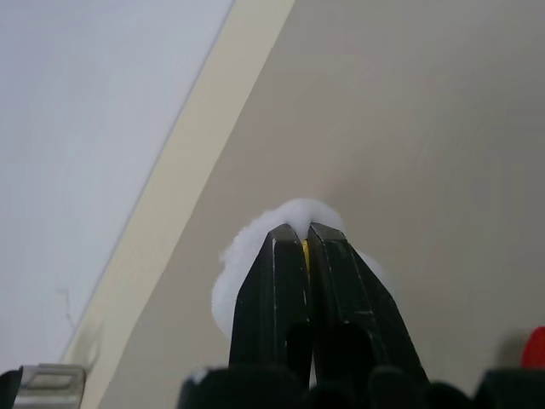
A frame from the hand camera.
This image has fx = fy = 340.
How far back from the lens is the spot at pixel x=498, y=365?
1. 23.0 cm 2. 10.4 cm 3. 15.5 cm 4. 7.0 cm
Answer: 2
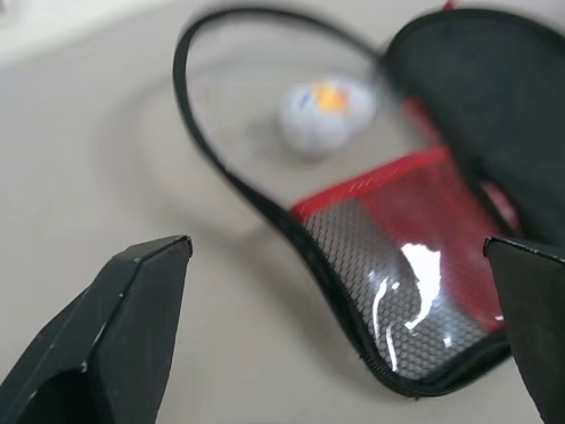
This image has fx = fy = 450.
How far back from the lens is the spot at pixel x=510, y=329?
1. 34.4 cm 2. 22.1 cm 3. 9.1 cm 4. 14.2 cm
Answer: 3
